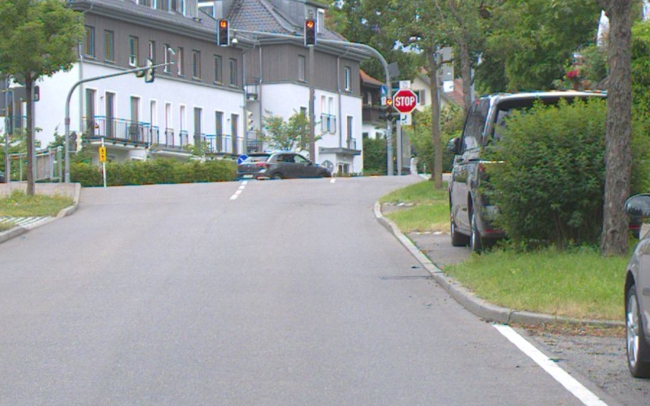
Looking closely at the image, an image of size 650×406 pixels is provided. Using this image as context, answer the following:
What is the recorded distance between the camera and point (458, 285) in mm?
24734

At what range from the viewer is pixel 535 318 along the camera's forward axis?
19213mm

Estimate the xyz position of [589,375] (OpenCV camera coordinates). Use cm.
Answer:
(165, 107, 1566)

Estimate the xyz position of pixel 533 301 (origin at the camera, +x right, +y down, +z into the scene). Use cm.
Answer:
(167, 78, 2014)

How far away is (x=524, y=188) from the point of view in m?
25.1

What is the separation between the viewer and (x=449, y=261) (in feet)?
94.2

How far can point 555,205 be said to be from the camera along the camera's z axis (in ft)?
81.4

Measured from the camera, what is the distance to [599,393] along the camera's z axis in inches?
577

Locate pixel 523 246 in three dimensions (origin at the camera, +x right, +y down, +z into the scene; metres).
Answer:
(2.00, 0.44, 25.32)

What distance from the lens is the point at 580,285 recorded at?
20553mm

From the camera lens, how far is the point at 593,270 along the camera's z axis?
861 inches

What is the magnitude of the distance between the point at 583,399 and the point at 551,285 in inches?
280

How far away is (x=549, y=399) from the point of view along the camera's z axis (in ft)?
46.9
